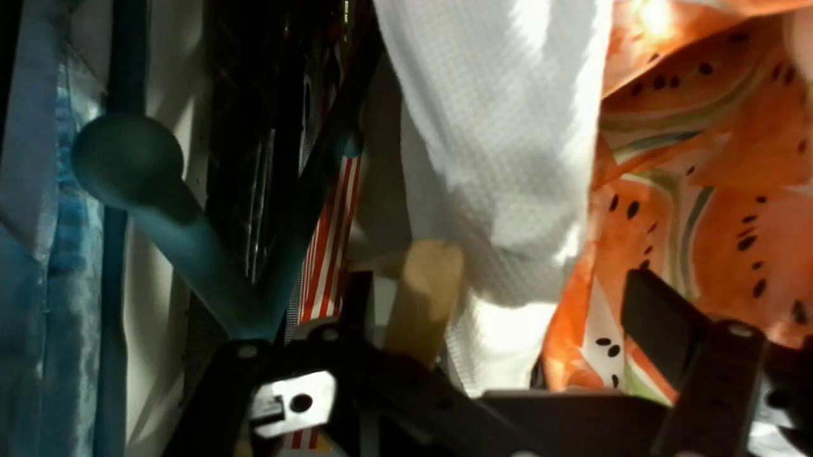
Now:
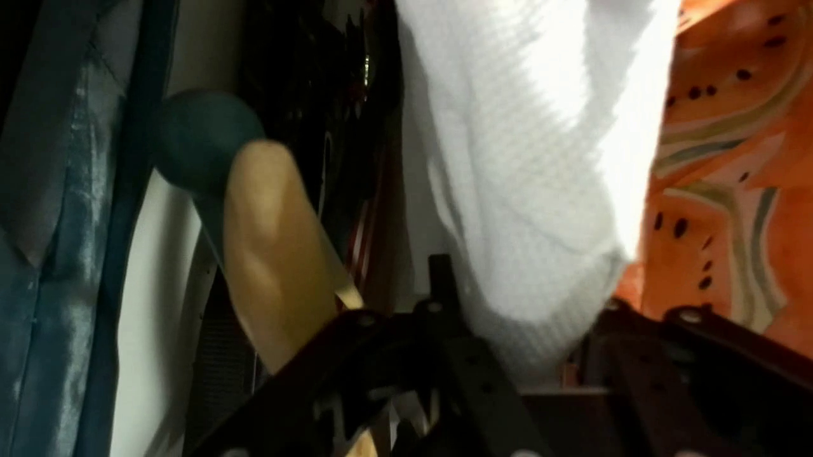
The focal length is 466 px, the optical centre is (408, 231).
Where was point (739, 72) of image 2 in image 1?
[702, 66]
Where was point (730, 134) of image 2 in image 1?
[685, 126]
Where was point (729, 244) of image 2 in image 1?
[667, 234]
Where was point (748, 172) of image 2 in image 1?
[694, 167]
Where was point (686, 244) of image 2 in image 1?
[636, 225]
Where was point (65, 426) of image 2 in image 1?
[86, 399]
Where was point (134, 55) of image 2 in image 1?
[111, 48]
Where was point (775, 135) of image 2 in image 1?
[722, 134]
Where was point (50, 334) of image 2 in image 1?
[63, 322]
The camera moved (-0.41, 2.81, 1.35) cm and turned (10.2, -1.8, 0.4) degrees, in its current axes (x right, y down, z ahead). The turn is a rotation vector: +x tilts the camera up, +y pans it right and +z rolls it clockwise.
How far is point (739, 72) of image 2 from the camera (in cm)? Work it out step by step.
Same point in image 1: (702, 66)
Lens distortion: small
Corrected for the turn = (702, 66) rotated by (-10.2, 1.8, -0.4) degrees = (708, 150)
Disparity in y = 150 - 72 = 78 px
Pixels from centre = 150 - 231 = -81 px
Depth = (focal length · move down - pixels from centre · move ahead) / disparity = (466 · 2.81 - (-81) · 1.35) / 78 = (1309.46 - (-109.35)) / 78 = 1418.81 / 78 = 18.2 cm
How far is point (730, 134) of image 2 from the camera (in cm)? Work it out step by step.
Same point in image 1: (685, 126)
Lens distortion: small
Corrected for the turn = (685, 126) rotated by (-10.2, 1.8, -0.4) degrees = (698, 208)
Disparity in y = 208 - 134 = 74 px
Pixels from centre = 208 - 231 = -23 px
Depth = (focal length · move down - pixels from centre · move ahead) / disparity = (466 · 2.81 - (-23) · 1.35) / 74 = (1309.46 - (-31.05)) / 74 = 1340.51 / 74 = 18.1 cm
